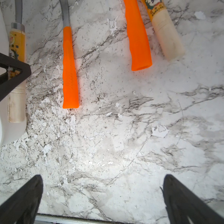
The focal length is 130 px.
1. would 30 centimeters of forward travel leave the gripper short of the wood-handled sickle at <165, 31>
No
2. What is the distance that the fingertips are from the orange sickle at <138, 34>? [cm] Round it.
20 centimeters from the fingertips.
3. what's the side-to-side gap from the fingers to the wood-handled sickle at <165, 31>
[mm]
Around 89 millimeters to the right.
